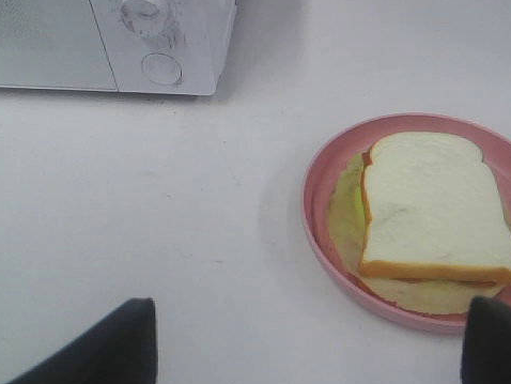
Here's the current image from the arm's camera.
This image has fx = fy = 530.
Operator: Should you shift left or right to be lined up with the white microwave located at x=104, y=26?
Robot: Left.
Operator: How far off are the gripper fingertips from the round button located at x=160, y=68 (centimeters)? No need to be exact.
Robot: 43 cm.
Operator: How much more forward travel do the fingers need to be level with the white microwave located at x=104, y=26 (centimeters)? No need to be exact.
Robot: 39 cm.
